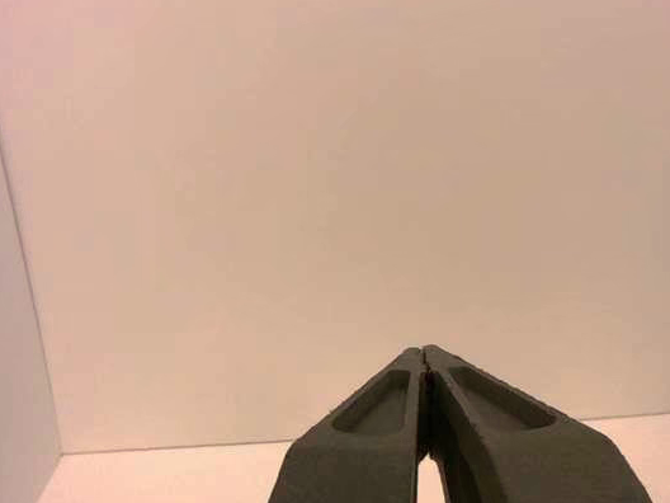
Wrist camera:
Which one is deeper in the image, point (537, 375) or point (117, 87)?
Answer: Point (537, 375).
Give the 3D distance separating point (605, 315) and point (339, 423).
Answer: 64.5 centimetres.
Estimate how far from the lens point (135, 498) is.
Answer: 60.7 centimetres.
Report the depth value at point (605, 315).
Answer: 64.2 centimetres.
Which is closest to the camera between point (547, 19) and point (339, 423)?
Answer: Point (339, 423).
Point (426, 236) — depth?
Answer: 59.4 centimetres.
